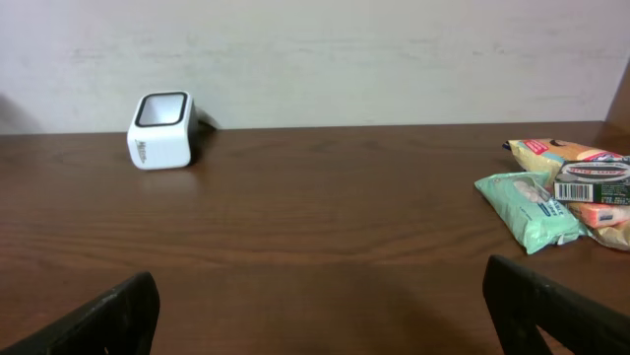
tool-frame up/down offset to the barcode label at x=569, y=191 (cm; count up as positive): -8.0
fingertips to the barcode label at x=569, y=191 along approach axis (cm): 22.2
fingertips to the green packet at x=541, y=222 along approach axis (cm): 20.3
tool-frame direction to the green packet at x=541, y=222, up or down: down
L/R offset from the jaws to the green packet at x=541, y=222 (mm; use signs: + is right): 232
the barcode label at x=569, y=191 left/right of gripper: right
